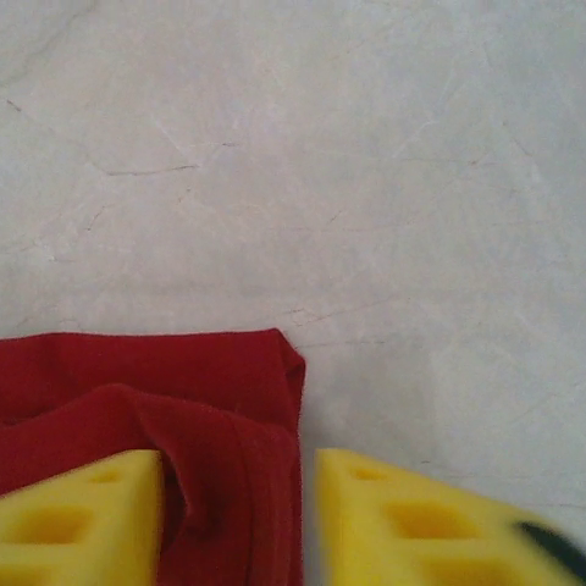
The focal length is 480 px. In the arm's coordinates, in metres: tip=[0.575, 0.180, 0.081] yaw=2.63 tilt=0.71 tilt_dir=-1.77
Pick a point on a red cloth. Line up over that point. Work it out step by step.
Red cloth: pixel (3, 399)
Spot straight below the gripper: (257, 462)
Gap right in the image ≈ -0.086 m
Gap up in the image ≈ 0.014 m
Image right, in the arm's axes = (cos(yaw), sin(yaw)) = (cos(2.63), sin(2.63)) = (-0.872, 0.490)
Image up, in the arm's axes = (-sin(yaw), cos(yaw)) = (-0.490, -0.872)
Move = gap right × image right + gap up × image up = -0.086 × (-0.872, 0.490) + 0.014 × (-0.490, -0.872) = (0.068, -0.054) m
New position = tip + move = (0.575, 0.180) + (0.068, -0.054) = (0.643, 0.126) m
Distance to move = √(0.068² + (-0.054)²) = 0.087 m
Lined up before moving (within 0.02 m)? 0.087 ≥ 0.02, so no
